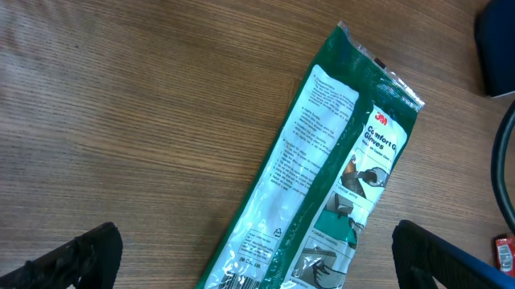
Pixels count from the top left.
Which way, and how far, should the hand shift sideways to be centered on the long green packet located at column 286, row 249? [mm] -> Estimate: 26mm right.
Along the line the hand is pointing, how far ahead of the fingertips does the long green packet lie? [mm] -> 93mm along the approach axis.
